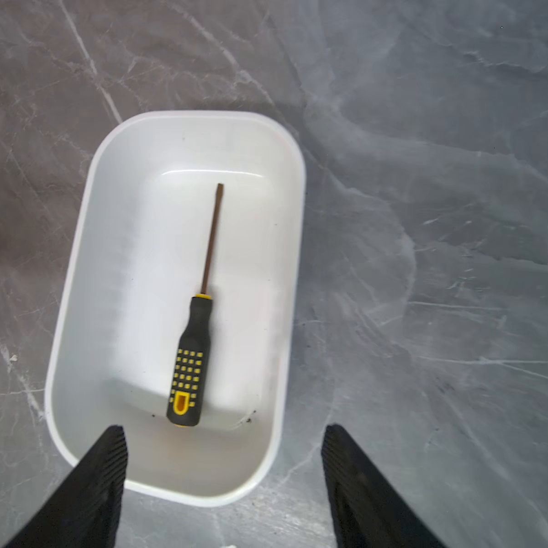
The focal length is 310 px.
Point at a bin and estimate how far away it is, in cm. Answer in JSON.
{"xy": [124, 284], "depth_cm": 28.0}
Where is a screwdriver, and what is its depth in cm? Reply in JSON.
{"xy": [193, 350], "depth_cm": 23.9}
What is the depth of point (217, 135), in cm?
25.2
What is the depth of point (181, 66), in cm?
32.2
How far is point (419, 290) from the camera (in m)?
0.24
